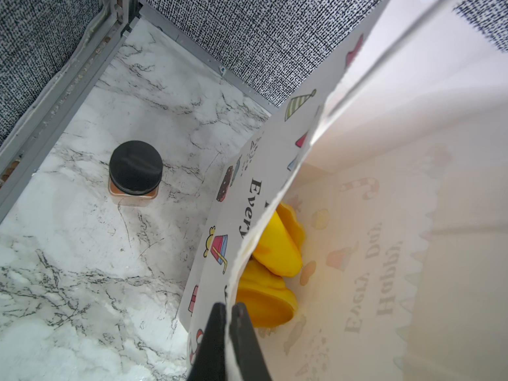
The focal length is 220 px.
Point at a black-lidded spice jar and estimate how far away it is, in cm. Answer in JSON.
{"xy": [135, 171], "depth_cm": 18.3}
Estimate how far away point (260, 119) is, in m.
0.383
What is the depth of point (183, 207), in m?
0.300
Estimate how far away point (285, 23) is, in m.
0.314
